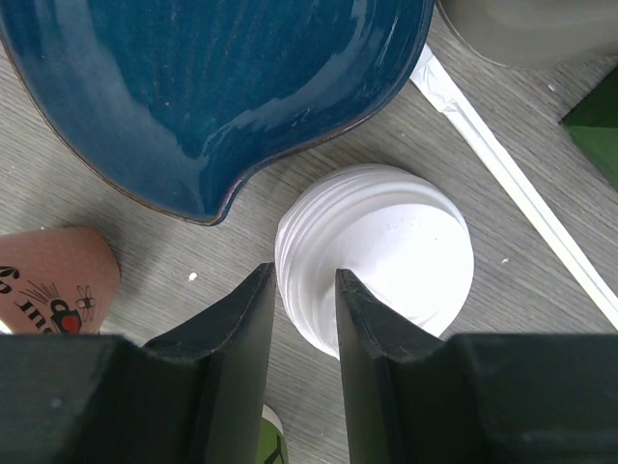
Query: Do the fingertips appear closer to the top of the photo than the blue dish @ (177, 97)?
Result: No.
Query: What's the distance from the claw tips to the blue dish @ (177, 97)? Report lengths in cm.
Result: The Euclidean distance from the gripper fingertips to the blue dish @ (177, 97) is 9.1 centimetres.
